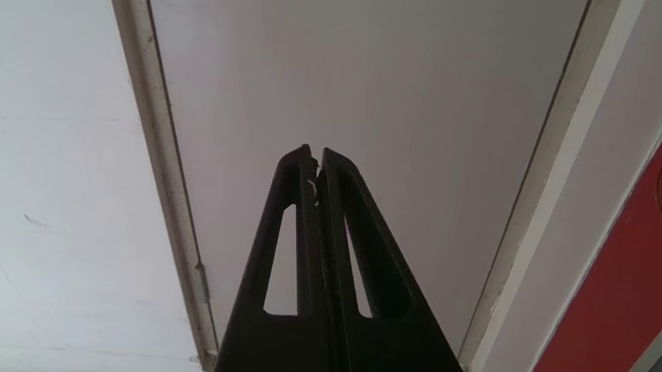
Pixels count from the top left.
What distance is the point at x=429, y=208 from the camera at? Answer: 30.9 inches.
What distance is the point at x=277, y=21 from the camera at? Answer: 23.4 inches.
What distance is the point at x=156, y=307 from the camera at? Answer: 35.4 inches.
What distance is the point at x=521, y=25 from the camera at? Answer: 23.8 inches.
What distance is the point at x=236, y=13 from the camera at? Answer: 23.1 inches.
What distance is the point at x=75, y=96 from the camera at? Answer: 24.1 inches.
